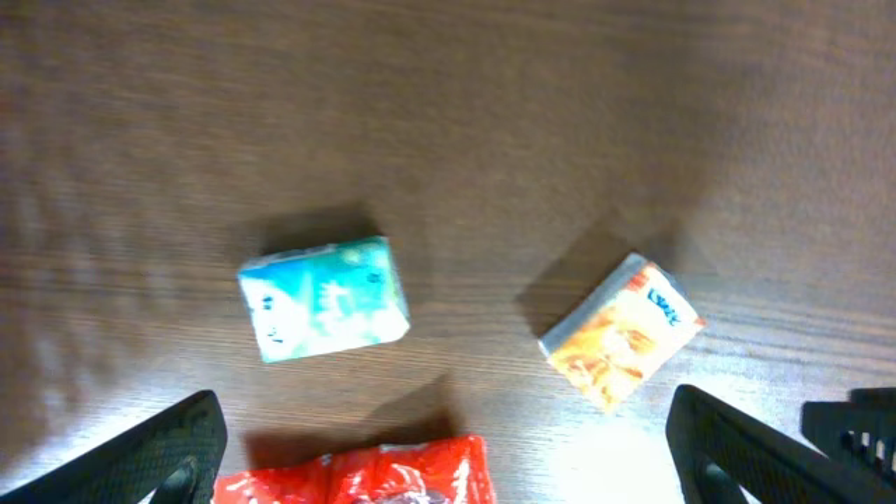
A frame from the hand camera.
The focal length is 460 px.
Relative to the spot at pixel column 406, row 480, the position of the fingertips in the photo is higher.
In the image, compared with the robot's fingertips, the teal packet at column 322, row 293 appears higher.
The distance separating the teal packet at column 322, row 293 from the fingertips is 14.2 centimeters.
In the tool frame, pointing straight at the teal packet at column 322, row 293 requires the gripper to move down.
